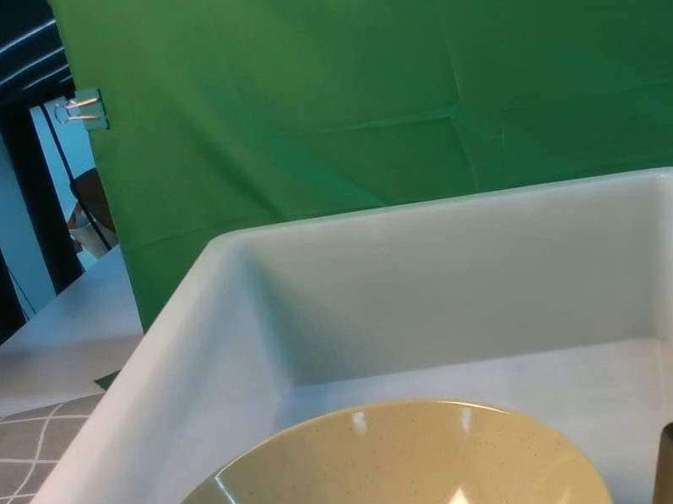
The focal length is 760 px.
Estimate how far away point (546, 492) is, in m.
0.41
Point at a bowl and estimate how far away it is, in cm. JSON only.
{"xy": [426, 487], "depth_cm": 45.0}
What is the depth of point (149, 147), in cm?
68.4
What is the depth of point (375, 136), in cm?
67.3
